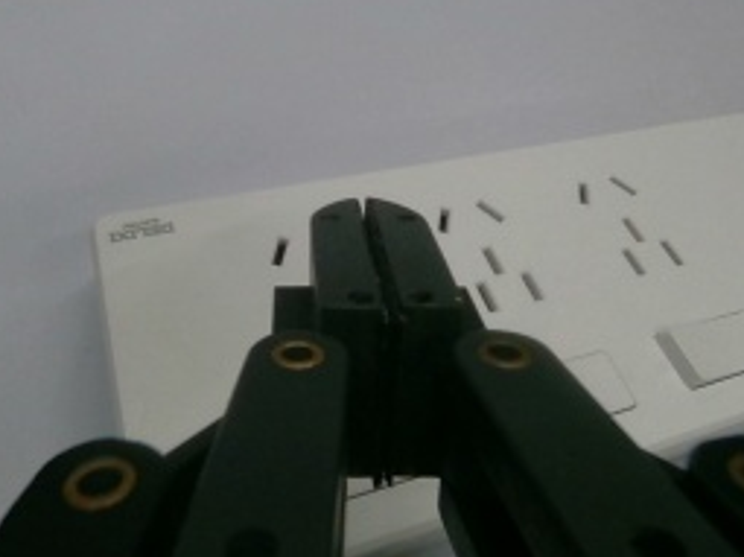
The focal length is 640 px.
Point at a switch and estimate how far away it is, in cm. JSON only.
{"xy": [716, 348], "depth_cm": 14.7}
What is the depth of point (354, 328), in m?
0.079
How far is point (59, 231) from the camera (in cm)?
17.7
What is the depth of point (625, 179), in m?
0.181
